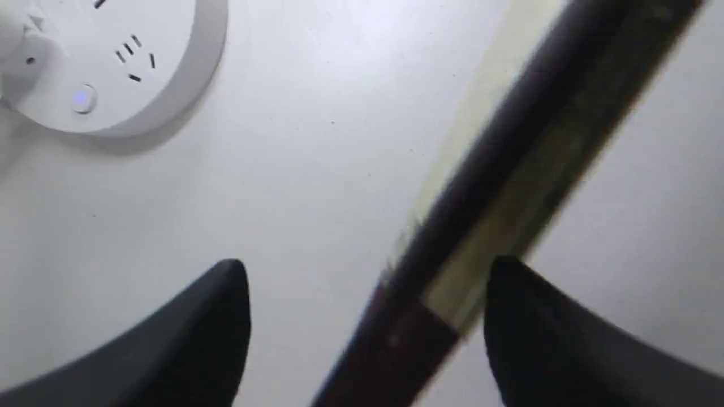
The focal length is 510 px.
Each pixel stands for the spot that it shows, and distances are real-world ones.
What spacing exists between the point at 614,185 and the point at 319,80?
15.9cm

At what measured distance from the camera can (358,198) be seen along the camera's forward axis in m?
0.279

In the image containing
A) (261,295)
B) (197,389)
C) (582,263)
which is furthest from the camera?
(261,295)

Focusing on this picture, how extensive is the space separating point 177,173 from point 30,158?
112 millimetres

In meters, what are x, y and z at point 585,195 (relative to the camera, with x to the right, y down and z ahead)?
(0.110, 0.010, 0.246)

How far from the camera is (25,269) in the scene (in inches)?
13.50

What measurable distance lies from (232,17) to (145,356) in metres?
0.255

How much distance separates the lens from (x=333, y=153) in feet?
0.926

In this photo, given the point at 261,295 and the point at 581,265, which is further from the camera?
the point at 261,295

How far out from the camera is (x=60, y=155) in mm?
333

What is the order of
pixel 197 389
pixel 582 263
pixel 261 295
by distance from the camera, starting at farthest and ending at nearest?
1. pixel 261 295
2. pixel 582 263
3. pixel 197 389

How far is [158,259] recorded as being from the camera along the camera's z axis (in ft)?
1.031

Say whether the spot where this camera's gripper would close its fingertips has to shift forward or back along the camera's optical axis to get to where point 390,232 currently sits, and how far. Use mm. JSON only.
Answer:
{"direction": "forward", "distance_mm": 152}

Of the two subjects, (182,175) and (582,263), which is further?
(182,175)

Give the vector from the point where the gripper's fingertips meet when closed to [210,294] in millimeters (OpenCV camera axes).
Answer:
(-30, -6, -24)

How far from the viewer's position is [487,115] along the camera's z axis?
0.836ft

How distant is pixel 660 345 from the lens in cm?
23.5

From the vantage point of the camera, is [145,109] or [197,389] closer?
[197,389]

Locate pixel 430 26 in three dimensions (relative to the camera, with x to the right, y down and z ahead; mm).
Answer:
(38, -77, 265)

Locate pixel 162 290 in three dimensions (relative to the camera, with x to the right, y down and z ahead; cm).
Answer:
(-11.9, 7.1, 31.4)

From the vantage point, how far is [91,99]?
0.284 m

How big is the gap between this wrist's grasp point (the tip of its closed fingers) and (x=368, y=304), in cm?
16.1

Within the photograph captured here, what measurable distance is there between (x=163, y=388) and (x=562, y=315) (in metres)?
0.065

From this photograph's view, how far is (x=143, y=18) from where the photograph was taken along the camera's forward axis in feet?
0.911

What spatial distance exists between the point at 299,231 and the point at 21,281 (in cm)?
20.4

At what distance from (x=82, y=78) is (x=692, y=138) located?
12.27 inches

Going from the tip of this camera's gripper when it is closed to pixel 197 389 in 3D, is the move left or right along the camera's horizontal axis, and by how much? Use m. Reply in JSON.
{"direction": "left", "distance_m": 0.030}
